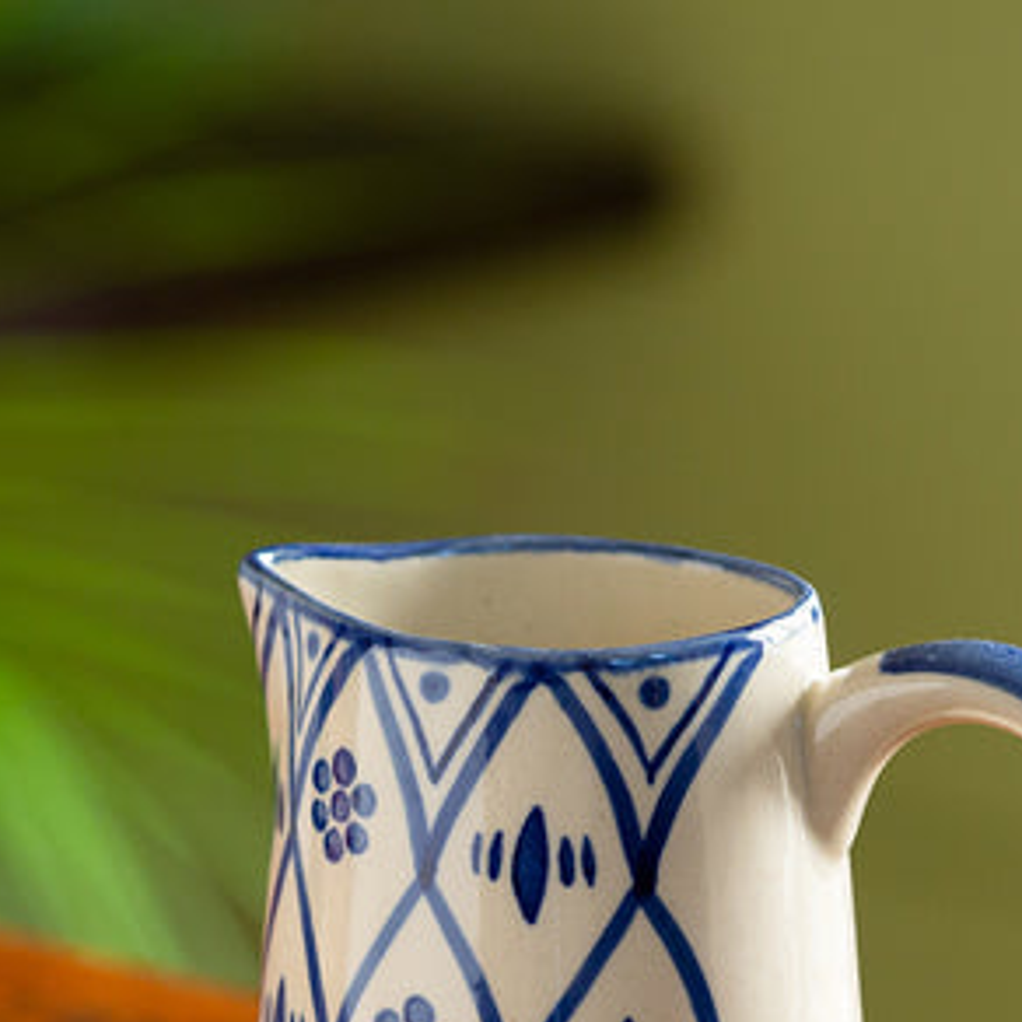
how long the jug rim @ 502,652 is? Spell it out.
ten centimetres
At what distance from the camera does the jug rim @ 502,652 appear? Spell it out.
seventy-nine centimetres
